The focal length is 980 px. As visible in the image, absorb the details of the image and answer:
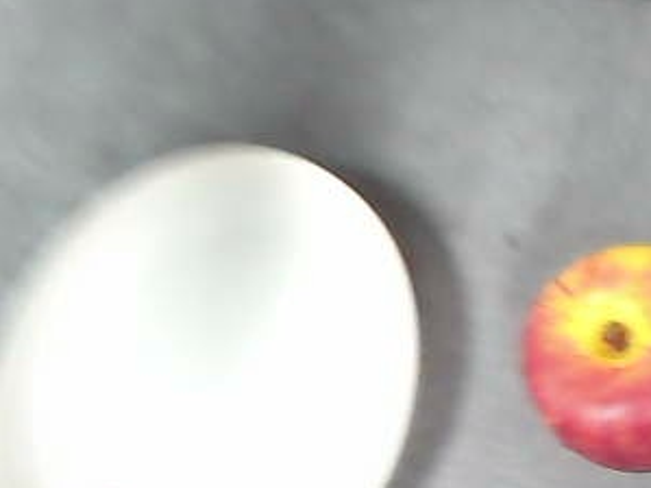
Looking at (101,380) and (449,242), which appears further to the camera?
(101,380)

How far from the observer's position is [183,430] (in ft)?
1.388

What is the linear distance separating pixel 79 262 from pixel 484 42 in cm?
20.6

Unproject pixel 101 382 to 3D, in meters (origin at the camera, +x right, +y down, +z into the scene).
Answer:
(-0.098, 0.062, 0.450)

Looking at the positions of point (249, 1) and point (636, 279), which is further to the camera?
point (249, 1)

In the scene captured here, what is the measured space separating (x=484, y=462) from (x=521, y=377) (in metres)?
0.035

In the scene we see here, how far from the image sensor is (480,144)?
0.407 meters

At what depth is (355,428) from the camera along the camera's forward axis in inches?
15.13

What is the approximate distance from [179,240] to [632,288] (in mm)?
234

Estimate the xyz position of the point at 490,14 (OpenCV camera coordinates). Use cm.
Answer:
(7.2, -9.9, 43.0)

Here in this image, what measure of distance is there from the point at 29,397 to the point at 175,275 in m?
0.082

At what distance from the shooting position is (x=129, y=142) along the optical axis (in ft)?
1.654

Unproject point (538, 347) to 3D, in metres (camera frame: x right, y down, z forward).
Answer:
(0.066, 0.032, 0.300)

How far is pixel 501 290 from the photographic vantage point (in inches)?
14.87

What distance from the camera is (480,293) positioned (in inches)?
15.04

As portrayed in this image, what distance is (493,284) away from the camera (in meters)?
0.381

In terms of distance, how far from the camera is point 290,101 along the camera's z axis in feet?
1.527

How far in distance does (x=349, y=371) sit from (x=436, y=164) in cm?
9.4

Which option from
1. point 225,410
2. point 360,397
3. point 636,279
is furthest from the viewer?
point 225,410

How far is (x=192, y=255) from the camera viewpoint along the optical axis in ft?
1.494

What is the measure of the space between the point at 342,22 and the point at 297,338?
153mm

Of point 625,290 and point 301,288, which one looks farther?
point 301,288

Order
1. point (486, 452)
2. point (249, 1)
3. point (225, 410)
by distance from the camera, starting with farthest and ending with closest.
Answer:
point (249, 1), point (225, 410), point (486, 452)
